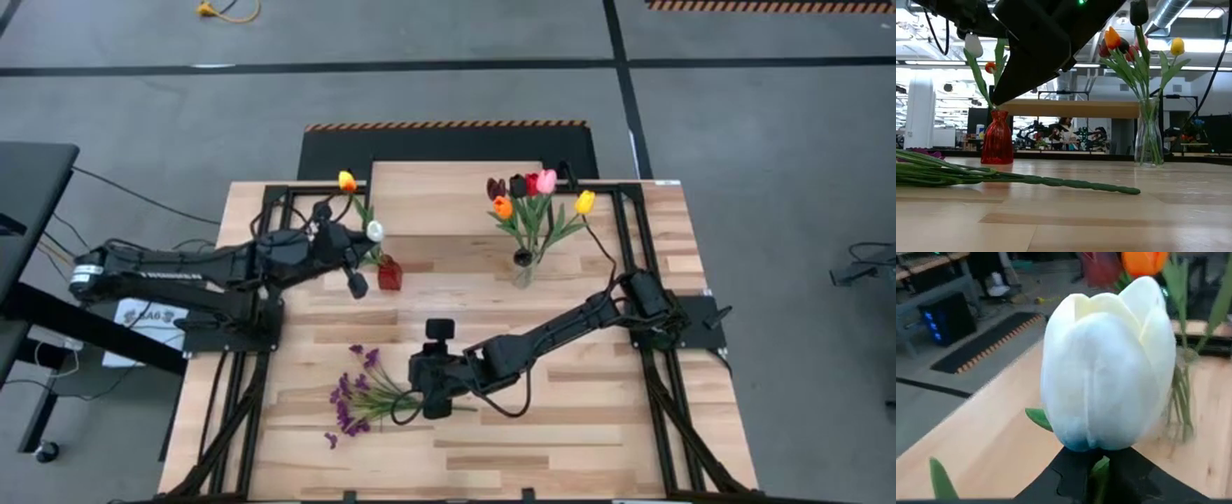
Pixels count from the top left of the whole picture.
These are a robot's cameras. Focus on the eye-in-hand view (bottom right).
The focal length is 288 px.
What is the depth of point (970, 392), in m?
2.205
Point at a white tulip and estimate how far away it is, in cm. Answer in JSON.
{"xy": [1107, 378], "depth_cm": 8.2}
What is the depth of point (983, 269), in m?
3.798
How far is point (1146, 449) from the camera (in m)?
0.452
